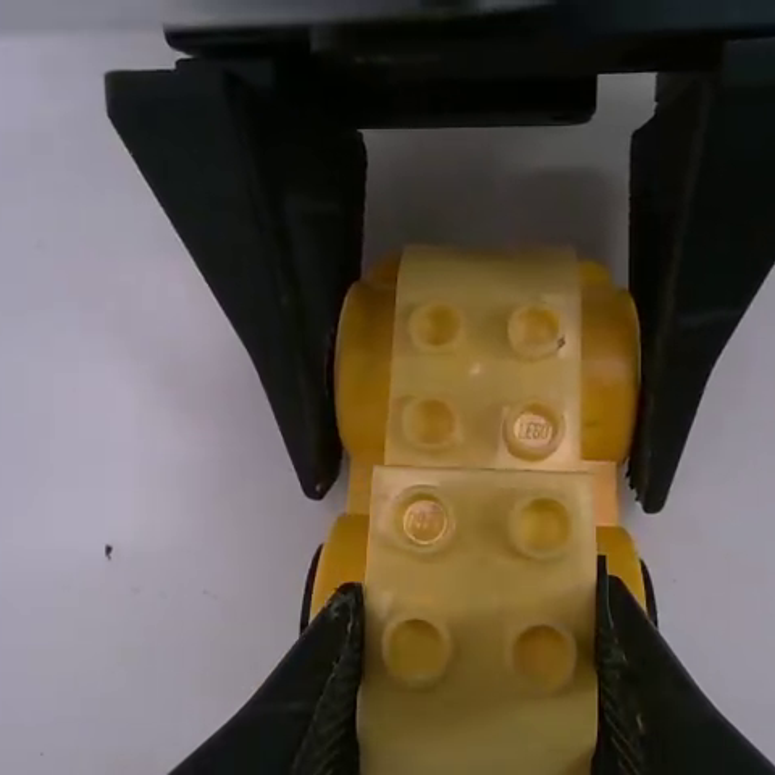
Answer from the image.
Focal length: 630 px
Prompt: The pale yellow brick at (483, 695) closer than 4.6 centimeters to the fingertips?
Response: Yes.

